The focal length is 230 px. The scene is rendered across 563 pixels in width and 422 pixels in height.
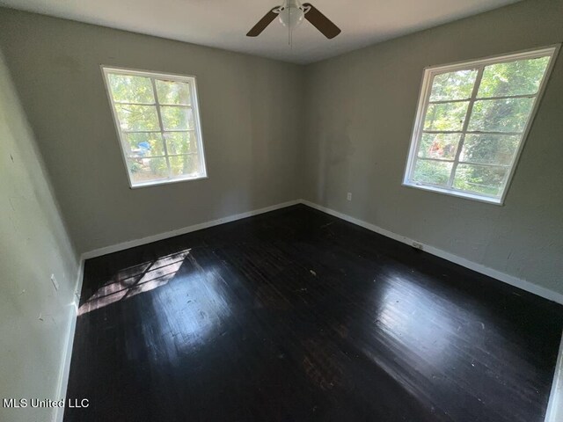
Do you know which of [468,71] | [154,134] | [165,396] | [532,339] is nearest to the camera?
[165,396]

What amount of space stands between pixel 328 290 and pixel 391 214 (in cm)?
157

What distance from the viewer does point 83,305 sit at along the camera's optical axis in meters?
1.98

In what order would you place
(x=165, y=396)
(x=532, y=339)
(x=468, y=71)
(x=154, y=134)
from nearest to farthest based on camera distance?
1. (x=165, y=396)
2. (x=532, y=339)
3. (x=468, y=71)
4. (x=154, y=134)

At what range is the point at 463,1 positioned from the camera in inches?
71.3

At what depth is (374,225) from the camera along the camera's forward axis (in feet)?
11.0

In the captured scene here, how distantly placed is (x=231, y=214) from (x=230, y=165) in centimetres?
78

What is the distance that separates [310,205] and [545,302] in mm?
3101

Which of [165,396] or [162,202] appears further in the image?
[162,202]

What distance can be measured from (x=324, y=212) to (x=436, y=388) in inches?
115

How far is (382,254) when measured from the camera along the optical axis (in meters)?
2.76

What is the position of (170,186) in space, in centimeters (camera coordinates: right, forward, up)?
(-149, 303, 32)

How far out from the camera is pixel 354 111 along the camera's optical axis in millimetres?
3219

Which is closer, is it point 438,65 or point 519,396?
point 519,396

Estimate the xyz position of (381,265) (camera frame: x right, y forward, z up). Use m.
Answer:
(1.13, 2.56, -0.61)

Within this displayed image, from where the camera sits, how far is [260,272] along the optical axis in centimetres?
243

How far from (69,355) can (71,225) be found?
152cm

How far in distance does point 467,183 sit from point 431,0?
5.61 ft

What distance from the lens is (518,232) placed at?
2.13 meters

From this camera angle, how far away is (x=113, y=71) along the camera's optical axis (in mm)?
2408

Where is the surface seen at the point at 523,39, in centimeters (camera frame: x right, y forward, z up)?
(198, 185, 141)

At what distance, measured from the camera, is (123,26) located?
2236 millimetres

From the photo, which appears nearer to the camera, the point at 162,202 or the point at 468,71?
the point at 468,71
